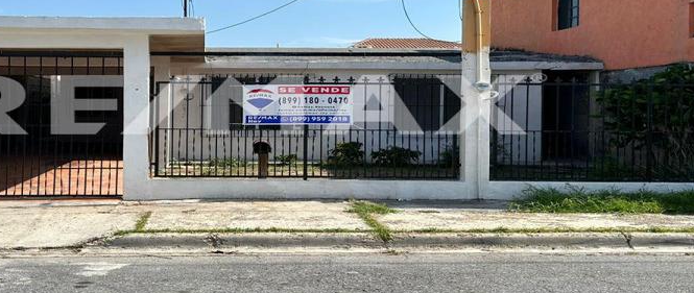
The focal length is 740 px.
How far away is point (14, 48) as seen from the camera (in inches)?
394

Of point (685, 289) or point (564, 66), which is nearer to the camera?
point (685, 289)

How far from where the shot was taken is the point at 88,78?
1831cm

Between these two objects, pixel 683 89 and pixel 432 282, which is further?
pixel 683 89

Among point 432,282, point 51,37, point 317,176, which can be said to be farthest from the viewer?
point 317,176

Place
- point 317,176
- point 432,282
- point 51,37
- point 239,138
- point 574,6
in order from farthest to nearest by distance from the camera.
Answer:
point 574,6, point 239,138, point 317,176, point 51,37, point 432,282

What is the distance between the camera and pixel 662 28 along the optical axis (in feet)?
49.7

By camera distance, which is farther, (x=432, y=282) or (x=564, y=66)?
(x=564, y=66)

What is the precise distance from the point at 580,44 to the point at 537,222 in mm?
10240

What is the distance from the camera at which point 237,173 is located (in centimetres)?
1242

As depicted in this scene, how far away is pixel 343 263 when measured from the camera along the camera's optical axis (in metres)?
7.08

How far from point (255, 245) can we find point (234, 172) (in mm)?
5705

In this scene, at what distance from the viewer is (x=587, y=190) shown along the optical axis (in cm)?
1095

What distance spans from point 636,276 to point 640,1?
10495mm

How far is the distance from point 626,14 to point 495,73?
2.93 metres

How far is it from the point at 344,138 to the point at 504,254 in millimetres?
9038

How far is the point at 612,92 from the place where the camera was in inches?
535

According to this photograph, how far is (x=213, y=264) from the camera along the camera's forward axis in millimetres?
6932

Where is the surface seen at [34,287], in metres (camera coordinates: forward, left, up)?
(5.73, 2.51, -1.14)

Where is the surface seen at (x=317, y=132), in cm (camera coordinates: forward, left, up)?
(1653, 67, 31)

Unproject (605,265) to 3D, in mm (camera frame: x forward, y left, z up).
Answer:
(7312, -2362, -1090)

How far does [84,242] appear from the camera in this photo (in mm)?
7546

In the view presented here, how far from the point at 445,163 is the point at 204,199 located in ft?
21.5
